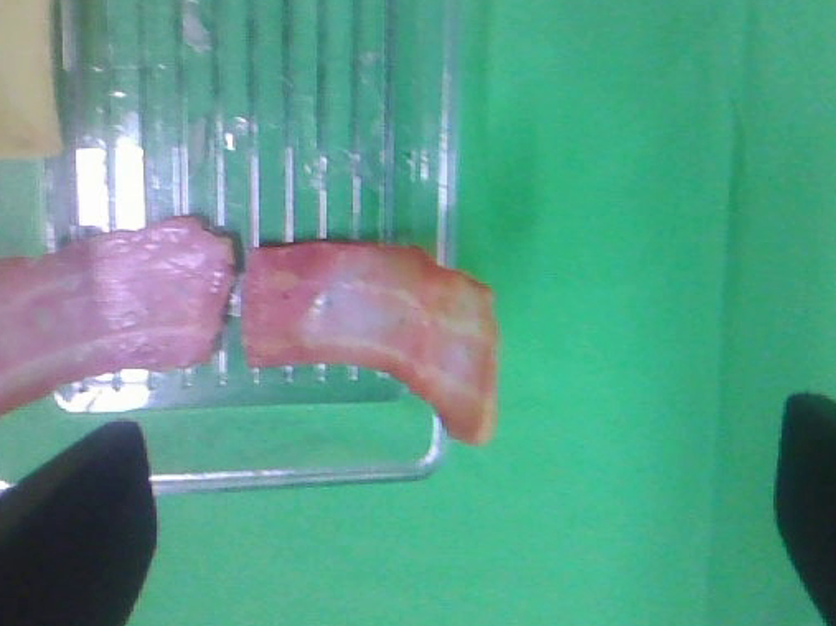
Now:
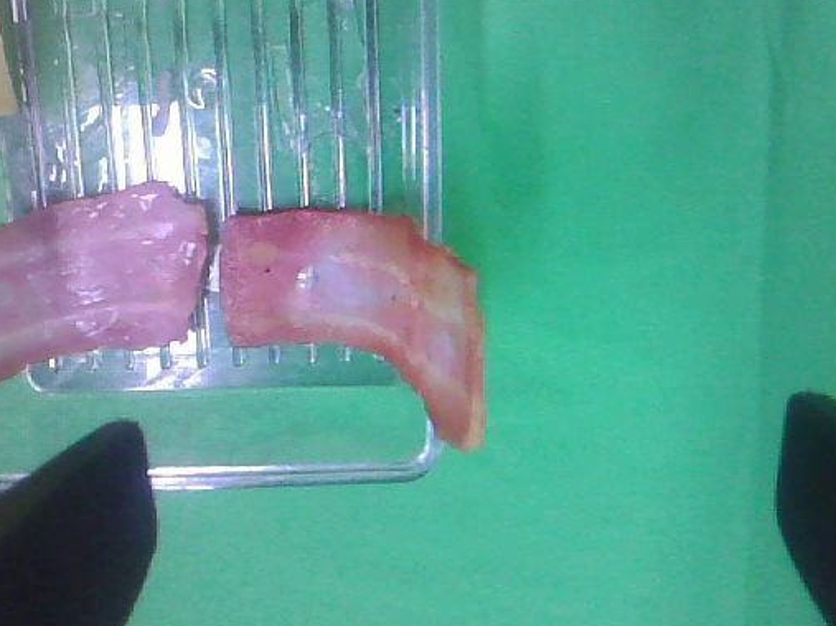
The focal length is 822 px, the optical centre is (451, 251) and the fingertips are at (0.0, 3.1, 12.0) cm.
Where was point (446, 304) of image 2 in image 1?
[462, 319]
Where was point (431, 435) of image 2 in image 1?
[437, 440]
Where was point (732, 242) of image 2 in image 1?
[698, 272]
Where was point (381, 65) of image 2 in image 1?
[396, 114]
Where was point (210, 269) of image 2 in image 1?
[232, 296]
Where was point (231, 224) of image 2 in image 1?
[255, 255]
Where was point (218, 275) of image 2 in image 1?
[240, 301]
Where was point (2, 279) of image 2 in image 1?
[43, 305]
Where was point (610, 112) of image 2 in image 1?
[595, 158]
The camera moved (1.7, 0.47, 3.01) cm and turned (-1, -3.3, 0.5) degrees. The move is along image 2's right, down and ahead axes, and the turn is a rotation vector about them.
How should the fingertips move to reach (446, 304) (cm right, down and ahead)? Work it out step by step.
Same point in image 1: (462, 319)
Lens distortion: small
With the camera's turn undone = (462, 319) rotated by (1, 3.3, -0.5) degrees = (510, 304)
Disparity in x = 510 − 446 = 64 px
Pixels from centre = 510 − 451 = 59 px
Depth = (focal length × move right − pixels from centre × move ahead) ÷ disparity = (822 × 1.7 − 59 × 3.01) ÷ 64 = (1397.4 − 177.59) ÷ 64 = 1219.81 ÷ 64 = 19.1 cm
Right of the camera = (x − centre x) × depth ÷ focal length = (446 − 451) × 19.1 ÷ 822 = -0.1 cm
Down from the camera = (y − centre y) × depth ÷ focal length = (304 − 251) × 19.1 ÷ 822 = 1.2 cm
From the fingertips = (right, down, depth) − fingertips = (-0.1, 1.2, 19.1) − (0.0, 3.1, 12.0) = (-0.1, -1.9, 7.1) cm
Between the fingers? no
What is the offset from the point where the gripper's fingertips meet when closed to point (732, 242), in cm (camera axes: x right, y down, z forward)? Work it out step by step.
Same point in image 1: (698, 272)
Lens distortion: small
With the camera's turn undone = (698, 272) rotated by (1, 3.3, -0.5) degrees = (751, 256)
Disparity in x = 751 − 732 = 19 px
Pixels from centre = 751 − 451 = 300 px
Depth = (focal length × move right − pixels from centre × move ahead) ÷ disparity = (822 × 1.7 − 300 × 3.01) ÷ 19 = (1397.4 − 903) ÷ 19 = 494.4 ÷ 19 = 26.0 cm
Right of the camera = (x − centre x) × depth ÷ focal length = (732 − 451) × 26.0 ÷ 822 = 8.9 cm
Down from the camera = (y − centre y) × depth ÷ focal length = (242 − 251) × 26.0 ÷ 822 = -0.3 cm
From the fingertips = (right, down, depth) − fingertips = (8.9, -0.3, 26.0) − (0.0, 3.1, 12.0) = (8.9, -3.4, 14.0) cm
Between the fingers? no
